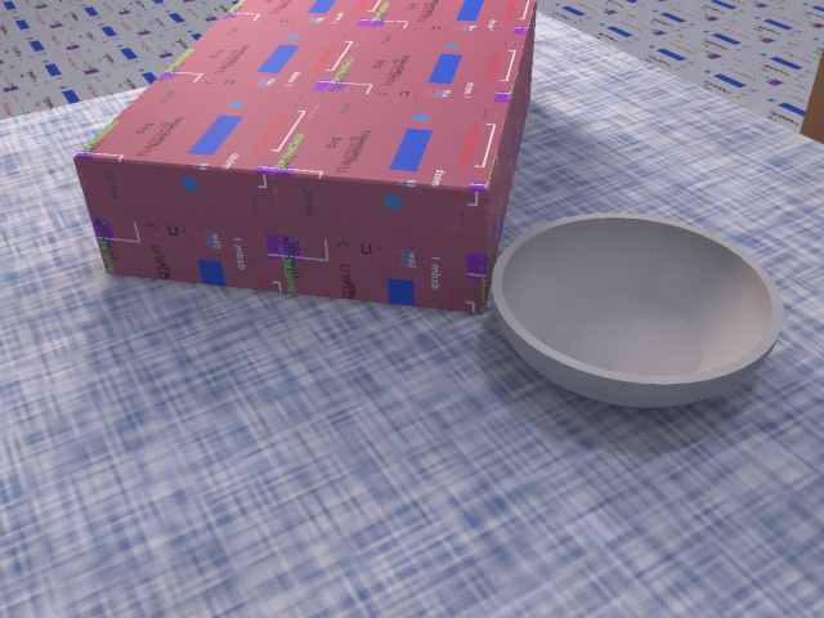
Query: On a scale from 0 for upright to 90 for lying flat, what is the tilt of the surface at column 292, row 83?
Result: about 90 deg
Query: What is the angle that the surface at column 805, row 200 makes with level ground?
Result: about 0 deg
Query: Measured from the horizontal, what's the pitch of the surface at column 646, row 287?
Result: about 32 deg
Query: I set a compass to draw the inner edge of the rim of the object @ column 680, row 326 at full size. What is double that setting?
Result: about 0.08 m
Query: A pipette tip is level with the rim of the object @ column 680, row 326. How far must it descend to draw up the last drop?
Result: about 0.02 m
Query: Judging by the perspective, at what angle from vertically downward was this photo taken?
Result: about 52 deg
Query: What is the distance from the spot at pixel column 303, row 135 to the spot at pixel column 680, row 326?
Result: about 0.14 m
